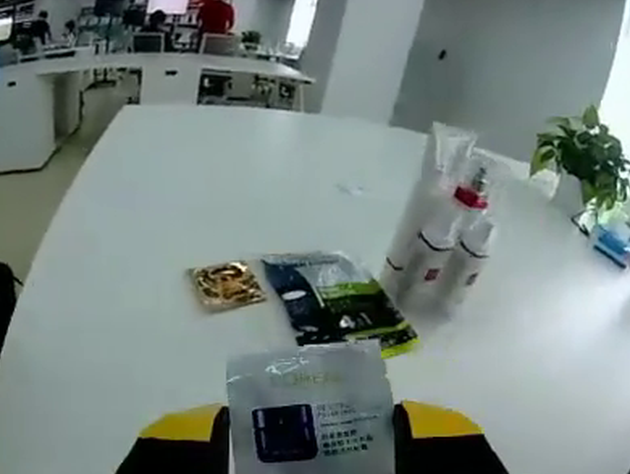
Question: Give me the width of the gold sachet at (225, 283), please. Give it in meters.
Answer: roughly 0.059 meters

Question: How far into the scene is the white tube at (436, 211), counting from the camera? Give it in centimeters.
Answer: roughly 29.7 centimeters

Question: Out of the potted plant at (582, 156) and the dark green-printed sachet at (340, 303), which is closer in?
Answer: the dark green-printed sachet

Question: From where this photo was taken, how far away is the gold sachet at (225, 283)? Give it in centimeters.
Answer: roughly 31.1 centimeters

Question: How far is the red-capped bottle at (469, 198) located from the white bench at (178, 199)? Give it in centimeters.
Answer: roughly 34.6 centimeters

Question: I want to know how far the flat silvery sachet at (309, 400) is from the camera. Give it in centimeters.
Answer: roughly 10.8 centimeters

